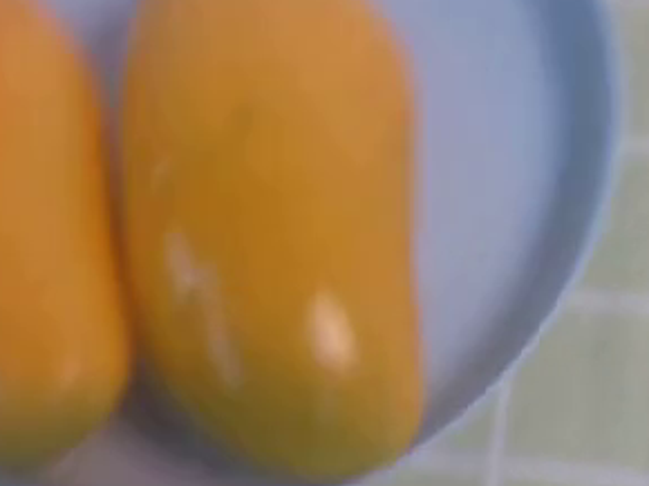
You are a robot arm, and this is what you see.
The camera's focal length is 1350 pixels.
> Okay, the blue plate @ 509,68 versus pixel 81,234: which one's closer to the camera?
pixel 81,234
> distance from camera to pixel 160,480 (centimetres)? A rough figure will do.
32 centimetres, roughly.
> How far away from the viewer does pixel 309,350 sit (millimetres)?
It's roughly 286 millimetres from the lens.
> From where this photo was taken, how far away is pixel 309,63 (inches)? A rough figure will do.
I'd estimate 12 inches.
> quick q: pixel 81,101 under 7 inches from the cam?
no
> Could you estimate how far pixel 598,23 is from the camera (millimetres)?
About 339 millimetres from the camera.
